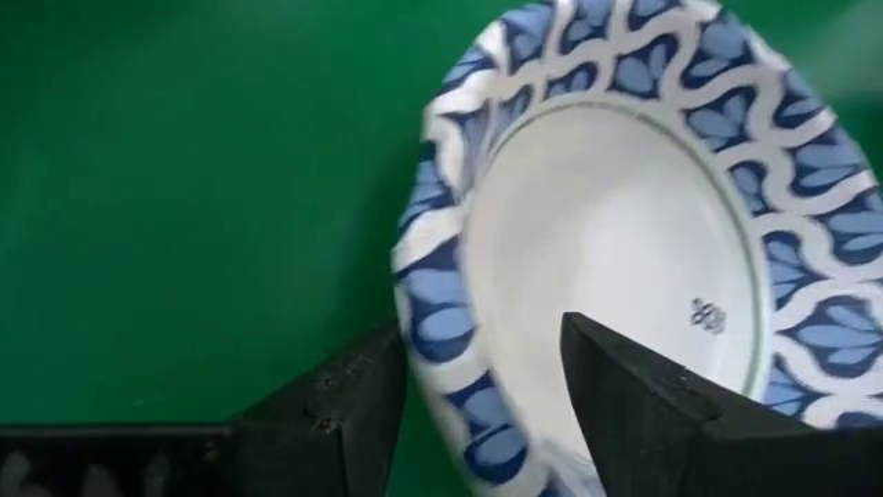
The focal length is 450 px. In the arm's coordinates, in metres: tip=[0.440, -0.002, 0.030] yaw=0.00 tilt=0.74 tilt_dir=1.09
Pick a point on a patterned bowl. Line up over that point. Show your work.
Patterned bowl: at (645, 195)
Going straight down, the gripper lands at: (442, 342)
Offset right in the image ≈ 0.079 m
Offset up in the image ≈ 0.057 m
Image right, in the arm's axes = (cos(yaw), sin(yaw)) = (cos(0.00), sin(0.00)) = (1.000, 0.000)
Image up, in the arm's axes = (-sin(yaw), cos(yaw)) = (0.000, 1.000)
Move = offset right × image right + offset up × image up = 0.079 × (1.000, 0.000) + 0.057 × (0.000, 1.000) = (0.079, 0.057) m
New position = tip + move = (0.440, -0.002) + (0.079, 0.057) = (0.519, 0.055) m
Length of the move = √(0.079² + 0.057²) = 0.097 m
Lined up before moving (within 0.02 m)? 0.097 ≥ 0.02, so no
